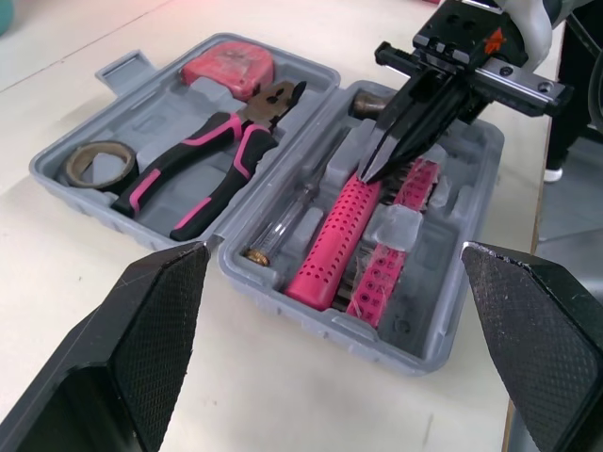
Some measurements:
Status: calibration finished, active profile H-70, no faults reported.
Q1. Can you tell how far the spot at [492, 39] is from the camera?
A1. 18.3 centimeters

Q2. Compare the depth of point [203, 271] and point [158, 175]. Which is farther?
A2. point [158, 175]

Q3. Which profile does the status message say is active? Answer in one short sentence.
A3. The active profile is H-70.

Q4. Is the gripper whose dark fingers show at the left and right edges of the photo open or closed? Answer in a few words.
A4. It is open.

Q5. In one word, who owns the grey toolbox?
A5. I can't tell who owns it from a photo.

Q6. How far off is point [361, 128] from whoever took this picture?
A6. 26.5 centimeters

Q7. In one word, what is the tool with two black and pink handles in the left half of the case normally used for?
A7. Gripping

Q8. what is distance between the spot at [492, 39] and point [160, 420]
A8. 21.1 centimeters

